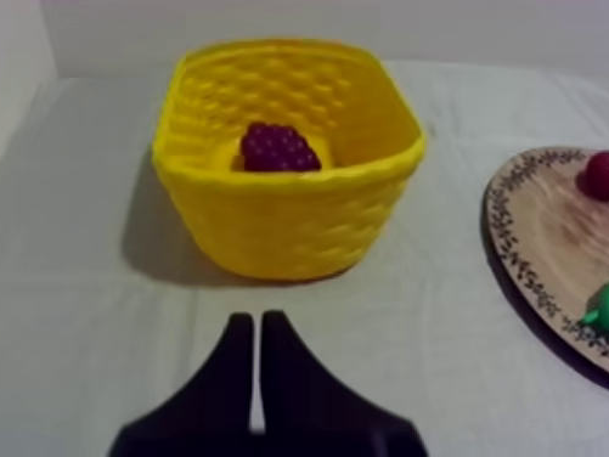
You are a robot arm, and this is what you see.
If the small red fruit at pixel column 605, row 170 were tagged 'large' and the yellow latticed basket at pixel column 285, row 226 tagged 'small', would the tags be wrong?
yes
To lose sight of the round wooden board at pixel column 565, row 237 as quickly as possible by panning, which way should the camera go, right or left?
left
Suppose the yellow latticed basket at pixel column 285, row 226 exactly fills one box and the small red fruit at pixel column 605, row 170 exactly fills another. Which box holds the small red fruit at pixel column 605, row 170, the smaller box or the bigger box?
the smaller box
